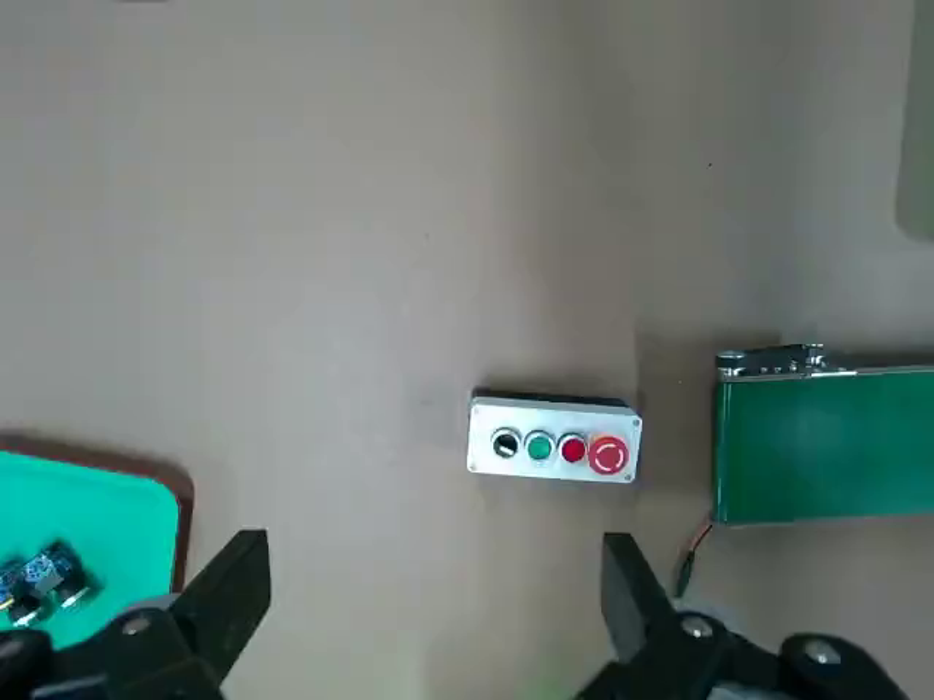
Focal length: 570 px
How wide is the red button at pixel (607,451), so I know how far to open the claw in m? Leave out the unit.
0.036
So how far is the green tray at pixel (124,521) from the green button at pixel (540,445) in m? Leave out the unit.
0.472
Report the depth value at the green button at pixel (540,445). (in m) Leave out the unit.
0.553
